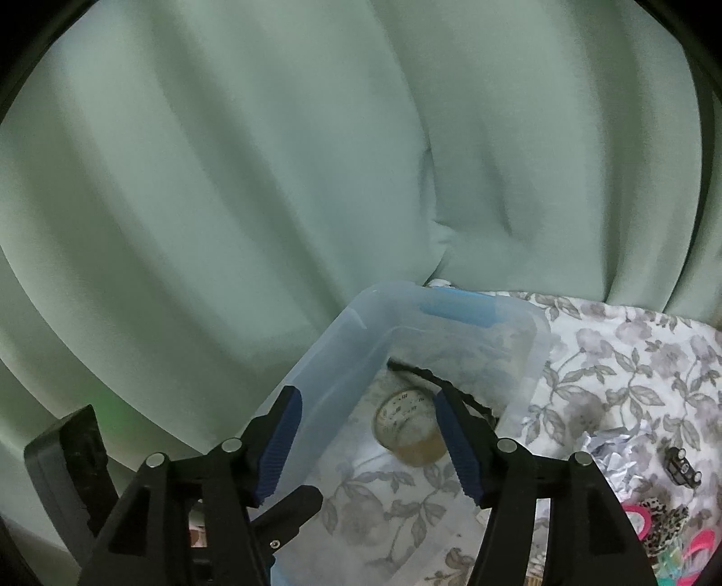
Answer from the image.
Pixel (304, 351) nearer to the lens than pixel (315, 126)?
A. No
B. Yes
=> A. No
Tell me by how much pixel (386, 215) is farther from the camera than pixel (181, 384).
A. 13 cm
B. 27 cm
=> A. 13 cm
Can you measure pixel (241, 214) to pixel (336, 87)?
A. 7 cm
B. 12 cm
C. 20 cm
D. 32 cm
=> C. 20 cm
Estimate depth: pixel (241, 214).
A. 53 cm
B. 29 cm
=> B. 29 cm
